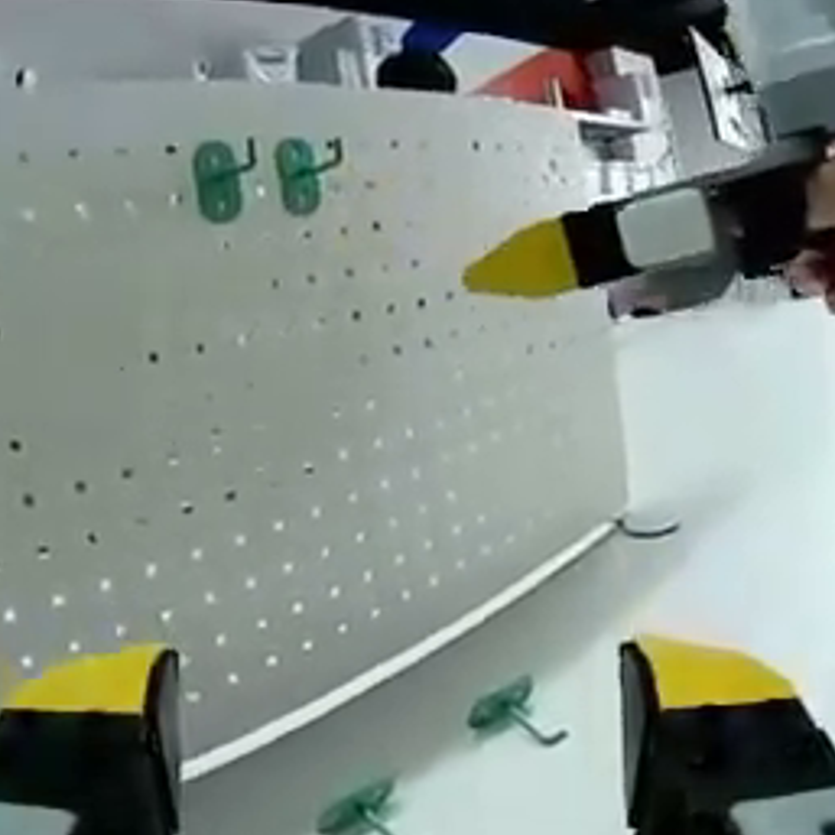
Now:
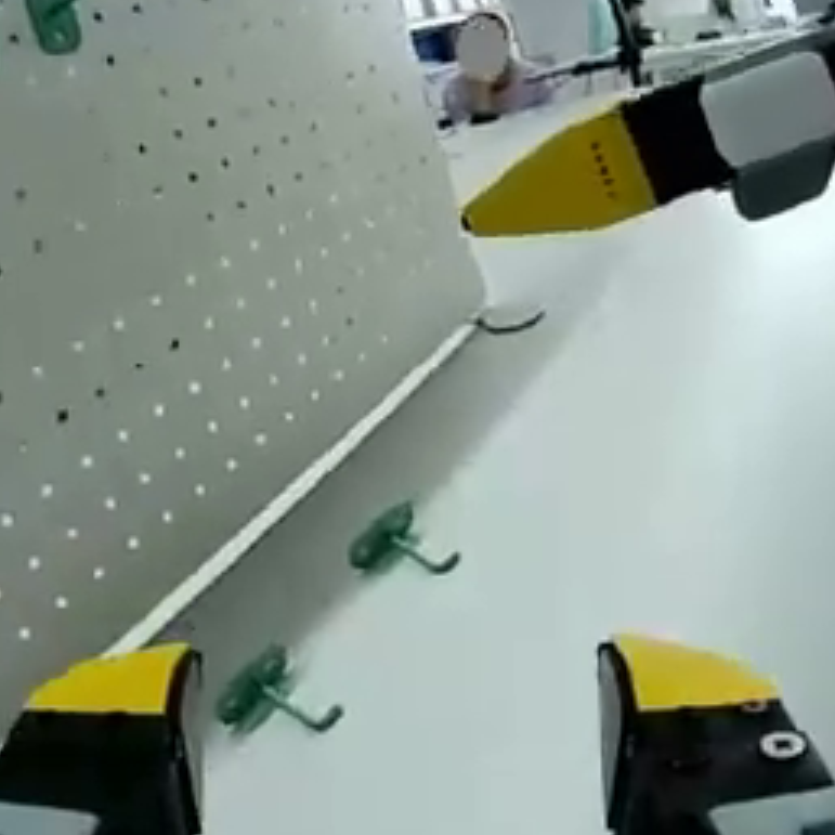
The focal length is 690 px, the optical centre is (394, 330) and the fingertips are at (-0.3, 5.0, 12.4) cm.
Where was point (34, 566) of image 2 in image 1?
[118, 634]
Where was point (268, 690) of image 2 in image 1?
[368, 813]
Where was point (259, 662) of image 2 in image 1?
[365, 791]
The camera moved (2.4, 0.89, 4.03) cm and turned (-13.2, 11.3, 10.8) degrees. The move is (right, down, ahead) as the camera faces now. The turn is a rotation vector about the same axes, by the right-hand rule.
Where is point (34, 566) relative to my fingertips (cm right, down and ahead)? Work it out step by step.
Match in image 1: (118, 634)
Lens distortion: too large to triangulate
Estimated depth ≈ 28.4 cm
Right of the camera ≈ -17.3 cm
Down from the camera ≈ 11.3 cm
Offset = (right, down, depth) − fingertips = (-17.3, 11.3, 28.4) − (-0.3, 5.0, 12.4) = (-17.0, 6.3, 16.0) cm
Would the fingertips close on that exact spot? no
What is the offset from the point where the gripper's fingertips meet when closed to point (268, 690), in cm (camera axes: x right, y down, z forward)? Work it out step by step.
Match in image 1: (368, 813)
Lens distortion: too large to triangulate
Estimated depth ≈ 26.3 cm
Right of the camera ≈ -5.4 cm
Down from the camera ≈ 15.4 cm
Offset = (right, down, depth) − fingertips = (-5.4, 15.4, 26.3) − (-0.3, 5.0, 12.4) = (-5.1, 10.4, 13.9) cm
Would the fingertips close on that exact spot? no
